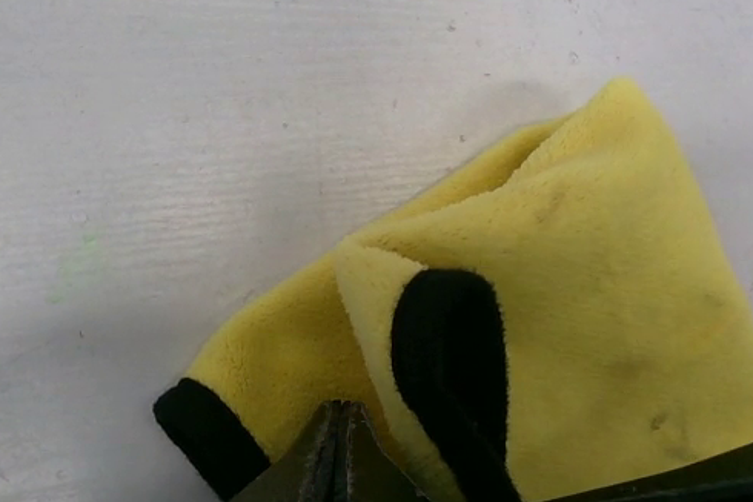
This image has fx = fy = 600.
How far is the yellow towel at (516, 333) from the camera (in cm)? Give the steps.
Real size ~ 14.3 cm
Edges: (200, 470), (719, 246)
Size in pixels = sqrt((719 - 200)**2 + (470 - 246)**2) = 565 px
Distance from the camera = focal length * real size / size in pixels = 600 * 14.3 / 565 = 15.2 cm
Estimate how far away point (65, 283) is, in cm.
13.1
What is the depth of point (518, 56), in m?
0.174
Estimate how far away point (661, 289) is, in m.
0.154
